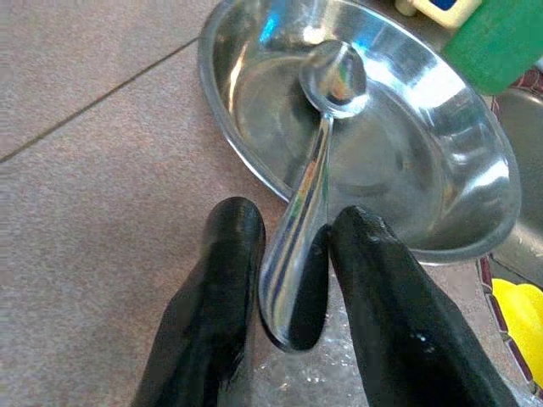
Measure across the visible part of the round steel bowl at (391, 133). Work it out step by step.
True size ≈ 16.3 cm
Edge pixels: (199, 46), (519, 191)
Size in the image = √((519 − 199)² + (191 − 46)²) = 351 px
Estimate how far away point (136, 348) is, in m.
0.104
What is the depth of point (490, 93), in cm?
27.0
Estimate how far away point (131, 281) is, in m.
0.113
